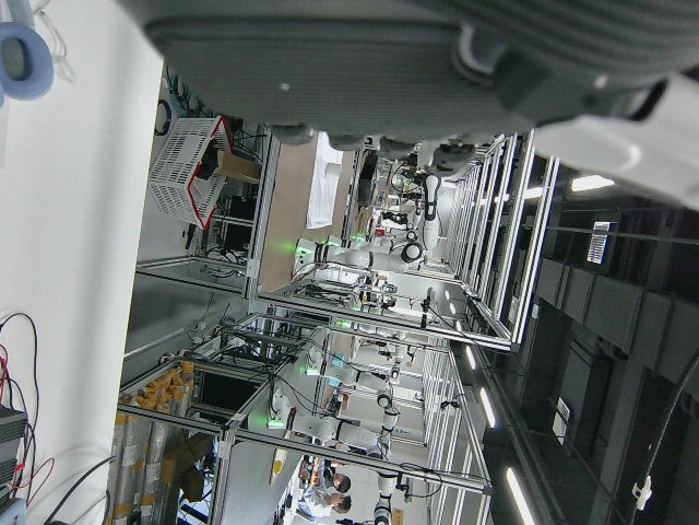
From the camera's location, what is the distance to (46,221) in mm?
890

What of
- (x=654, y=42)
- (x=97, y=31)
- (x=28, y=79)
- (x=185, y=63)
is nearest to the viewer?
(x=654, y=42)

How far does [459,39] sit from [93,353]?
1083mm

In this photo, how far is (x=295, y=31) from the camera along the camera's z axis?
0.091 metres

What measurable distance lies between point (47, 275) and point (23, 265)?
45mm

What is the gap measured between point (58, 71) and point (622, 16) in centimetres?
99.4

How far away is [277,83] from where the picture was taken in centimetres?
10.6

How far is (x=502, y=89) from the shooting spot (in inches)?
3.66

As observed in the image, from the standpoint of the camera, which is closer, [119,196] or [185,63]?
[185,63]

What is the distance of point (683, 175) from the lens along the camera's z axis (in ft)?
0.351

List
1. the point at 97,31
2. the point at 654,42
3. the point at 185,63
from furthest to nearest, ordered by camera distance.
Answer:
the point at 97,31, the point at 185,63, the point at 654,42

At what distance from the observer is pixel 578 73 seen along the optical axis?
8.2cm

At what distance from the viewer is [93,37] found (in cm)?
89.7

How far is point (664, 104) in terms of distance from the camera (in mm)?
97

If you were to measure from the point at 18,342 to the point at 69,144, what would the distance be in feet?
1.187

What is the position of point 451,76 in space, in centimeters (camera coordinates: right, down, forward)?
(1.9, -3.5, 9.6)

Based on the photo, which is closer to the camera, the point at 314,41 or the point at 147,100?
the point at 314,41

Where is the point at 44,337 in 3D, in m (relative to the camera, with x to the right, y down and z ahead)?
(-0.563, 0.141, 0.924)

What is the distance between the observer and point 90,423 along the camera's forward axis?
3.356 feet

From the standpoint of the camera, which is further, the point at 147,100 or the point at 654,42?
the point at 147,100

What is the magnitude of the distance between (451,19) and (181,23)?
5.0 centimetres

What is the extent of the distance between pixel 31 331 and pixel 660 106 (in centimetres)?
103.9

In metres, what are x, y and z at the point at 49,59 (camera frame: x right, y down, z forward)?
(-0.452, -0.301, 0.754)
